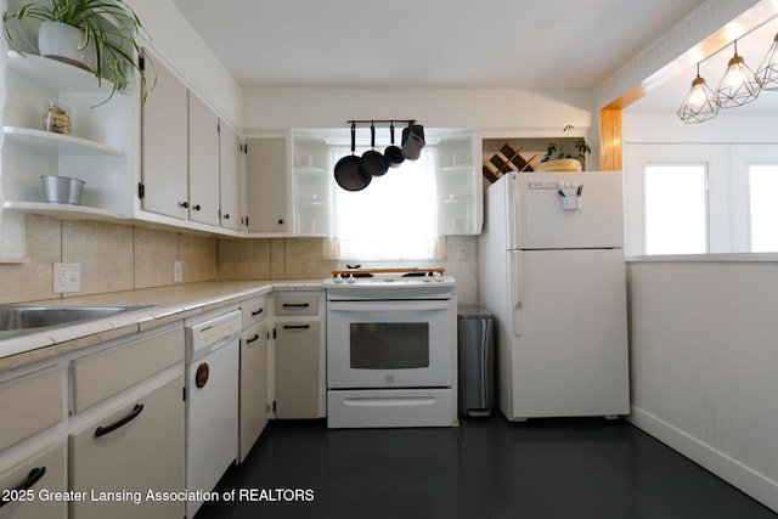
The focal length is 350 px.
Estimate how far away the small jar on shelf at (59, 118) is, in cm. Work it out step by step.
Opposite edges: (57, 104), (58, 133)
Actual span ~ 10.6 cm
Span in the image = sqrt((58 - 57)**2 + (133 - 104)**2) = 29 px
Depth = focal length * actual span / span in the image = 350 * 10.6 / 29 = 127.9 cm
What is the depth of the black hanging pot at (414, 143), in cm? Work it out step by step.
Opposite edges: (414, 122), (411, 161)
Actual span ~ 28.7 cm
Span in the image = sqrt((414 - 411)**2 + (161 - 122)**2) = 39 px
Depth = focal length * actual span / span in the image = 350 * 28.7 / 39 = 257.6 cm
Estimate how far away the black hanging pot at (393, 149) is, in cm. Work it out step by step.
Opposite edges: (390, 124), (402, 162)
Actual span ~ 31.1 cm
Span in the image = sqrt((402 - 390)**2 + (162 - 124)**2) = 40 px
Depth = focal length * actual span / span in the image = 350 * 31.1 / 40 = 272.1 cm
